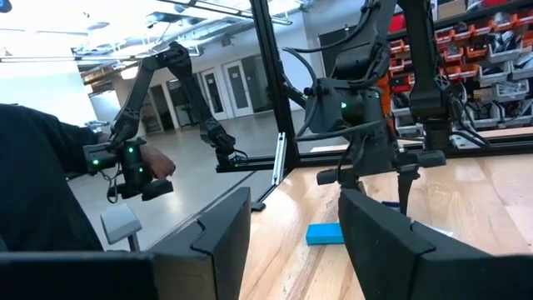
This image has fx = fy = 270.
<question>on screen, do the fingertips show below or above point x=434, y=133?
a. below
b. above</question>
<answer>a</answer>
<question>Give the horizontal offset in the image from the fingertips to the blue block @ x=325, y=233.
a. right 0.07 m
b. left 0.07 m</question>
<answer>a</answer>
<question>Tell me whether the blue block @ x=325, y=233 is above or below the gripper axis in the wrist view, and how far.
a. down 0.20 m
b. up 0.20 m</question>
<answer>a</answer>
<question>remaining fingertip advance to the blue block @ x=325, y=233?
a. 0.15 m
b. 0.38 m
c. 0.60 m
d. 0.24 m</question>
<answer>d</answer>
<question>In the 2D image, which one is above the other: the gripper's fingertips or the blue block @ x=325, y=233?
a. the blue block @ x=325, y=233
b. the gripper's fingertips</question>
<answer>b</answer>
